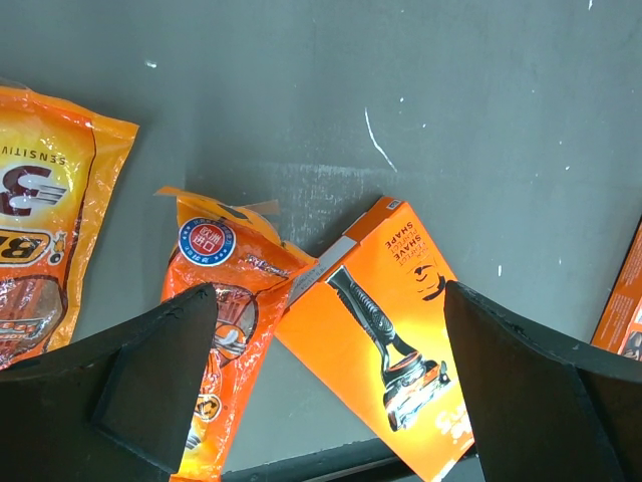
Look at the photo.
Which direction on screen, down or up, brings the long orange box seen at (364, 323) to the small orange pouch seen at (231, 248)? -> Up.
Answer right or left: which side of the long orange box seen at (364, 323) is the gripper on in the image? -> Left.
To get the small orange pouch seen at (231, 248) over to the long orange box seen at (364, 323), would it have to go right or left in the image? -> Right.
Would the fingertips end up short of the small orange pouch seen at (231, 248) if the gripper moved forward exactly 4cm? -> No.
